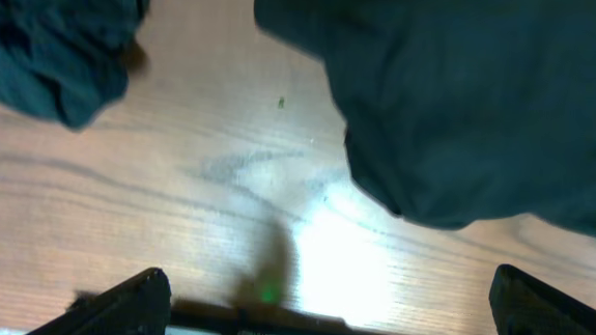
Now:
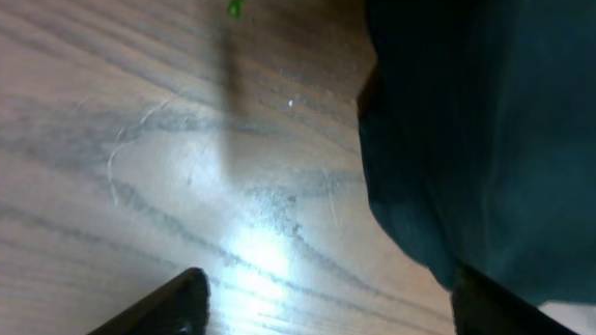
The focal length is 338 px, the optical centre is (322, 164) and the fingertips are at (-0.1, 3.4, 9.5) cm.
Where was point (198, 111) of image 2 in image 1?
[271, 150]
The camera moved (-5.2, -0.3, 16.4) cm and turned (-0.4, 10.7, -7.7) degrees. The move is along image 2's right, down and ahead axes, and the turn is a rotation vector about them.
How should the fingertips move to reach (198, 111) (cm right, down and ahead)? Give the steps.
In image 1: (271, 150)
Lens distortion: small
Corrected for the turn = (271, 150) rotated by (0.4, -10.7, 7.7) degrees = (207, 136)
Parallax in y = 136 - 111 = 25 px
Pixels from centre = 136 - 164 = -28 px
Depth = (focal length · move down - pixels from centre · move ahead) / parallax = (338 · (-0.3) - (-28) · 16.4) / 25 = (-101.4 - (-459.2)) / 25 = 357.8 / 25 = 14.3 cm
Right of the camera = (x - centre x) · depth / focal length = (198 - 322) · 14.3 / 338 = -5.2 cm
Down from the camera = (y - centre y) · depth / focal length = (111 - 164) · 14.3 / 338 = -2.2 cm
Offset = (right, down, depth) - fingertips = (-5.2, -2.2, 14.3) - (-0.1, 3.4, 9.5) = (-5.1, -5.6, 4.8) cm
Would the fingertips close on that exact spot? no
